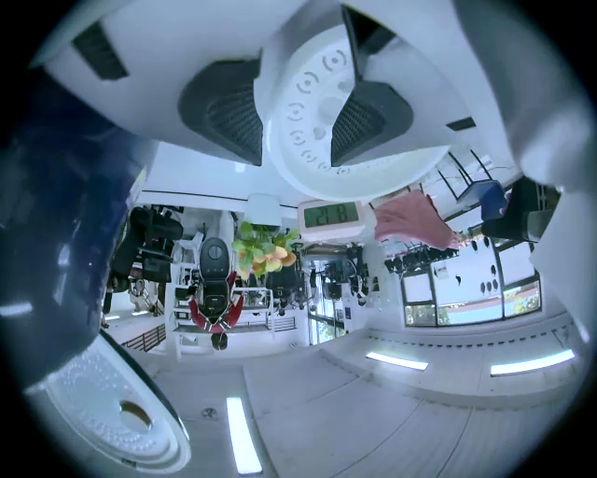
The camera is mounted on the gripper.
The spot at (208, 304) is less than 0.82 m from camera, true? No
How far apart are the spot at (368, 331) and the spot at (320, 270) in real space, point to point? 2.61 m
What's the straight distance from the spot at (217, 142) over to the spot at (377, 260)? 4.34 m
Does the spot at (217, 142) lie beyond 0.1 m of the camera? No
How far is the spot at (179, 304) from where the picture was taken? 2.19 m
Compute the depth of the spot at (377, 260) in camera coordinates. 3.65 m
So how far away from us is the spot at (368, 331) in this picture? 3.60 m
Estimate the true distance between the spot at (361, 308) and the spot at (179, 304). 4.87 m
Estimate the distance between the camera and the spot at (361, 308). 3.97 m
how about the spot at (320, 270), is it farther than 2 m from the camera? Yes
